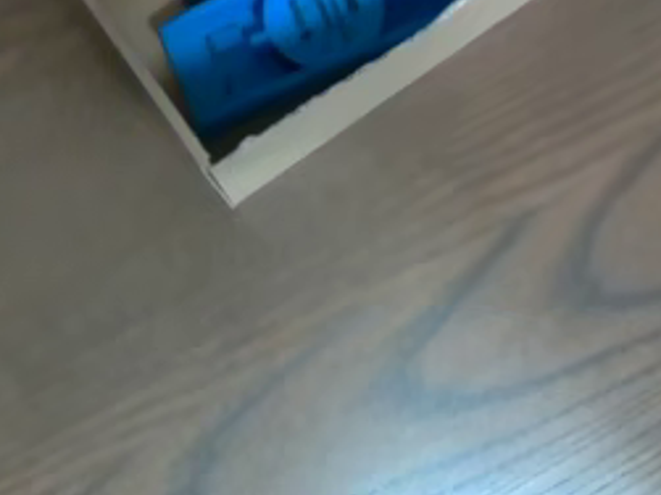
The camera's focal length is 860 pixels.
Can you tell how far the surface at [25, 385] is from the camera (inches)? The depth is 15.4 in.
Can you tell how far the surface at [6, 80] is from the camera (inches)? The depth is 16.0 in.
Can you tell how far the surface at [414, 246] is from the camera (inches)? The depth is 15.8 in.
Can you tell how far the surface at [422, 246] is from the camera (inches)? The depth is 15.8 in.
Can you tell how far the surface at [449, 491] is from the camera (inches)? The depth is 15.4 in.
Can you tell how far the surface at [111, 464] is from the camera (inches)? The depth is 15.3 in.
